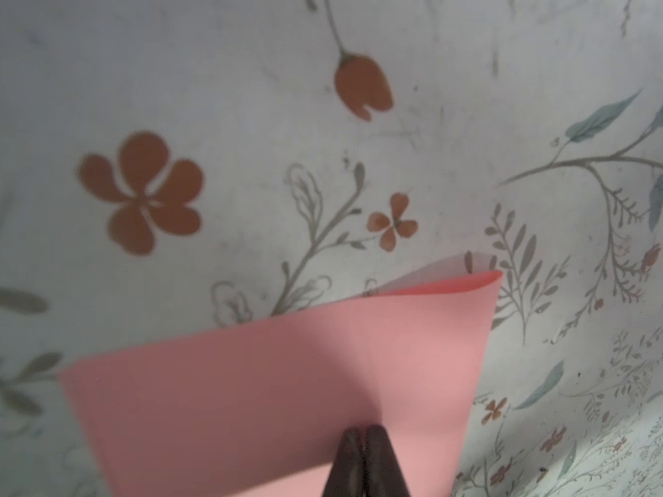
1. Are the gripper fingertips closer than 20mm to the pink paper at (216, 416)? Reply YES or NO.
NO
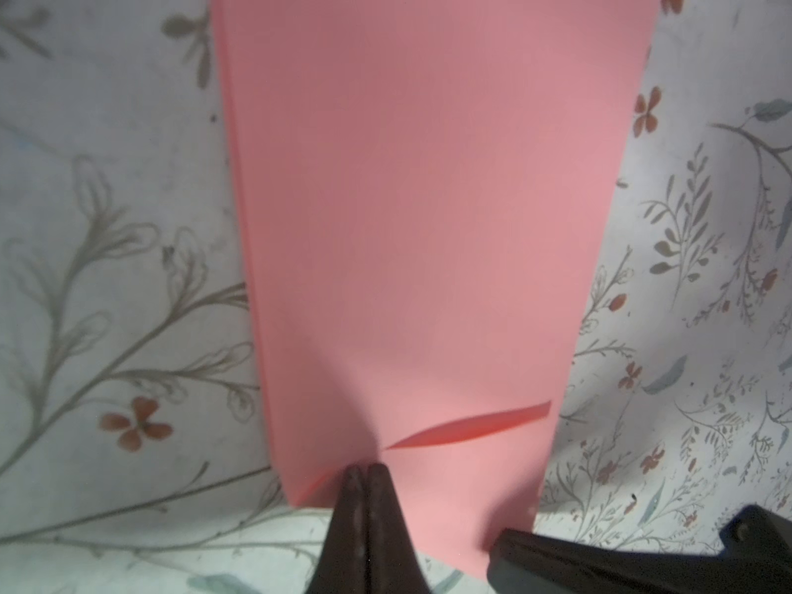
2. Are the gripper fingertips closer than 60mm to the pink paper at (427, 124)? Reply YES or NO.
NO
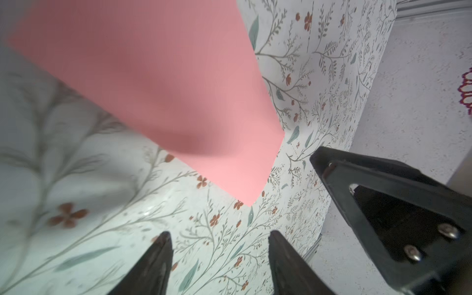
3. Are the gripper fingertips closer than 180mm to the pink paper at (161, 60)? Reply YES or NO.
YES
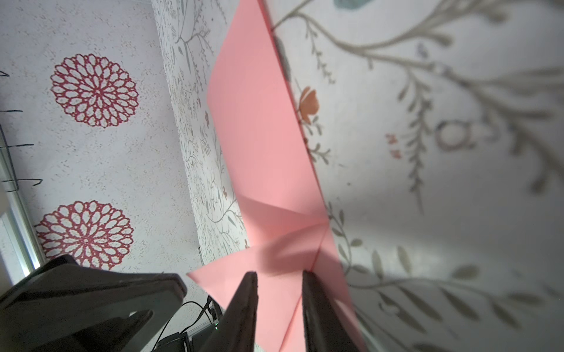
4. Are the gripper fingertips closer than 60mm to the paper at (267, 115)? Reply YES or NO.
NO
